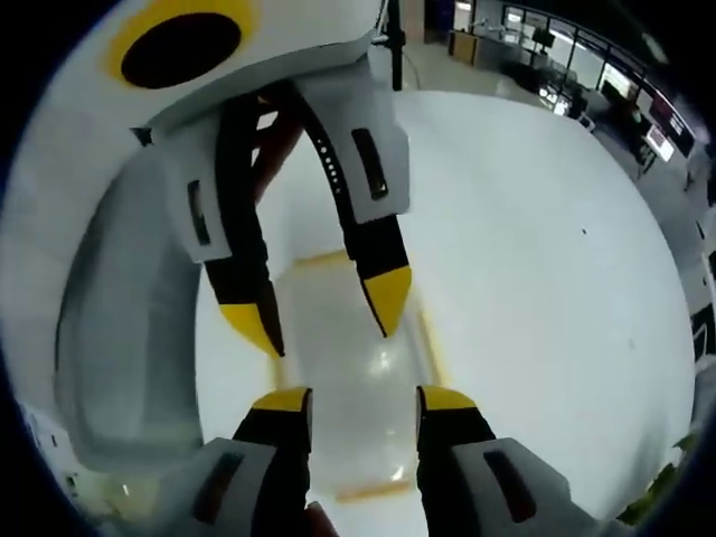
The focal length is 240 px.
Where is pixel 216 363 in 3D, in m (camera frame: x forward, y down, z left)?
(0.218, 0.100, 0.164)

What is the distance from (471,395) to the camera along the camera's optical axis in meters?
0.189

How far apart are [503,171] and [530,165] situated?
93 millimetres

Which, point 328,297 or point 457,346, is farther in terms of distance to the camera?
point 328,297

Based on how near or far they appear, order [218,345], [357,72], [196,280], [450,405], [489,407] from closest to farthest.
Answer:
[357,72]
[450,405]
[489,407]
[218,345]
[196,280]

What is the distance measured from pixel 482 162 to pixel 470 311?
10.41 inches

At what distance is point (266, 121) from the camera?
1.463 feet

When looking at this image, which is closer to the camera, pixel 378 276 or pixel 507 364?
pixel 378 276

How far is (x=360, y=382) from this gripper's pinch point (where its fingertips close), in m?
0.090

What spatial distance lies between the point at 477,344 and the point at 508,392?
0.065 metres

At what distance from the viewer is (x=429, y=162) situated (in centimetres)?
32.8

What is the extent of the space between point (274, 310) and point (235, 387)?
0.534ft

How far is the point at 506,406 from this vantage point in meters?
0.179

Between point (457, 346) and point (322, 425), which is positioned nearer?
point (322, 425)

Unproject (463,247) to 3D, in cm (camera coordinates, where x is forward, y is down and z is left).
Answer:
(25.9, -3.2, -12.0)

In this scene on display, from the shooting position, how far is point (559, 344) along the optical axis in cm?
19.7

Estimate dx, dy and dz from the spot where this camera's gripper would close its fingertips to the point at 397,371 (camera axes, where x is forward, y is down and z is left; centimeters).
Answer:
(7.9, 3.6, -2.3)

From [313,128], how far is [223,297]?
0.267 ft

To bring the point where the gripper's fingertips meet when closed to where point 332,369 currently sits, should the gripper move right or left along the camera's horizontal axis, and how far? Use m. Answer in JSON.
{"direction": "left", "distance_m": 0.038}

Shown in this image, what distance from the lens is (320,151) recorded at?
0.077 m

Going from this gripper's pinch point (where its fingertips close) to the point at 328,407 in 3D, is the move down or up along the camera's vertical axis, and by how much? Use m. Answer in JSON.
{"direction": "down", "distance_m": 0.069}

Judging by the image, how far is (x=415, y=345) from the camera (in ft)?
0.711

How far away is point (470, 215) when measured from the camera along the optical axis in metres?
0.280

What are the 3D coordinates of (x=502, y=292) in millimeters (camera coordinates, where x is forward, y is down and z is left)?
(232, 20, -159)

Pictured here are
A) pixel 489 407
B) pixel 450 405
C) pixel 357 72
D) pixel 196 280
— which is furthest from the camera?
pixel 196 280

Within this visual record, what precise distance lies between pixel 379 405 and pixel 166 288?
32.0cm

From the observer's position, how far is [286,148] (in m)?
0.092
